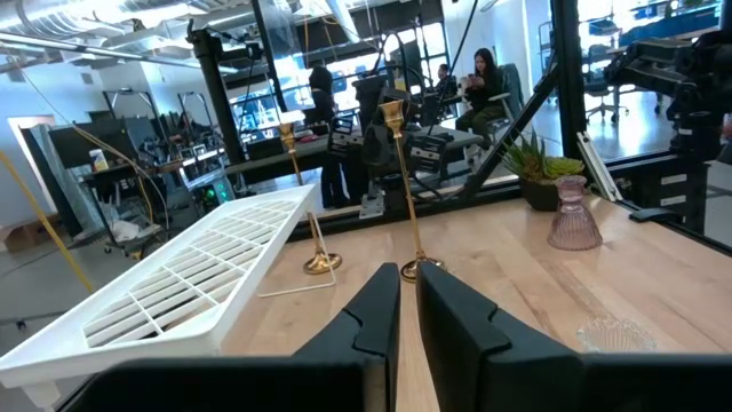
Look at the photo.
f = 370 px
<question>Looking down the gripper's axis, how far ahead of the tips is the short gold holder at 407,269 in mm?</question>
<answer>388 millimeters</answer>
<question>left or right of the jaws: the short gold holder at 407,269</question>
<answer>Right</answer>
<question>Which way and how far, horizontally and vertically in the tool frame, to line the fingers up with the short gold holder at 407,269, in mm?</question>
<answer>Right by 45 millimeters, down by 214 millimeters</answer>
